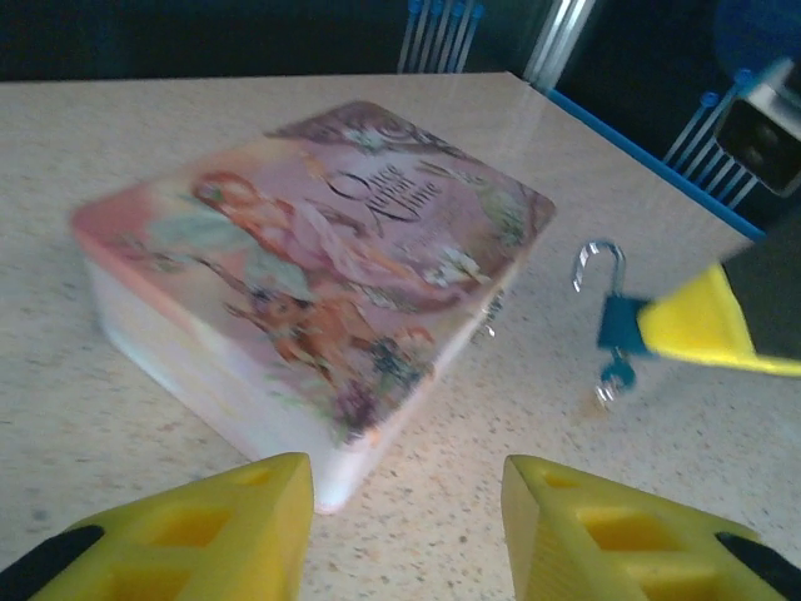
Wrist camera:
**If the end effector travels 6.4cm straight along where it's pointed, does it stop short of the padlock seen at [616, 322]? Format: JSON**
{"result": true}

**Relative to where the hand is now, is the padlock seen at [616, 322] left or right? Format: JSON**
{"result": "right"}

